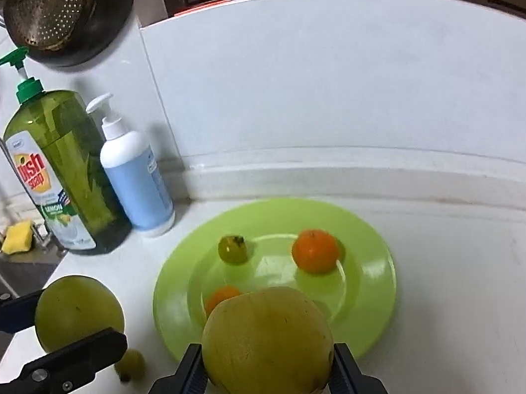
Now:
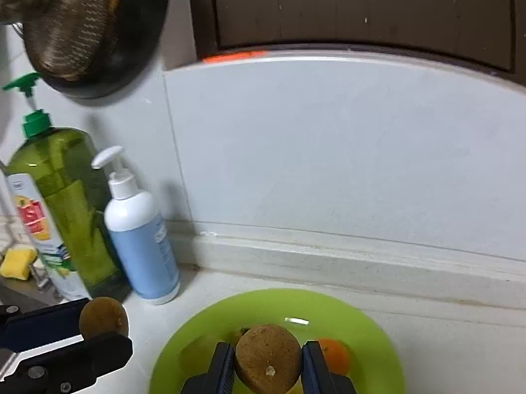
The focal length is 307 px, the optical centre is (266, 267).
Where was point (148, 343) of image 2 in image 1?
[150, 269]
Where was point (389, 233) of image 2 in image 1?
[362, 139]
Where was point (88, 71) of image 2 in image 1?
[71, 39]
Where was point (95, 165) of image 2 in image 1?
[87, 110]
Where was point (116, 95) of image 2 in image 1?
[98, 57]
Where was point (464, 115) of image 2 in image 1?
[411, 26]
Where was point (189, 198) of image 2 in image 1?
[176, 136]
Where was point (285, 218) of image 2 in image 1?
[265, 138]
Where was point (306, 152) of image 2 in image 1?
[274, 75]
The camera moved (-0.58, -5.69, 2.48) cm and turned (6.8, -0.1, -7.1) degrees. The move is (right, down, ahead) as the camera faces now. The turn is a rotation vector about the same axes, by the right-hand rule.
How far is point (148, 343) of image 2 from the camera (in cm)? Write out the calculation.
Match in image 1: (150, 269)
Lens distortion: too large to triangulate
Depth by eye ≈ 30.7 cm
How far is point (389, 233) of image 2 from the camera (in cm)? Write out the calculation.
Match in image 1: (362, 139)
Lens distortion: too large to triangulate
Depth by eye ≈ 30.7 cm
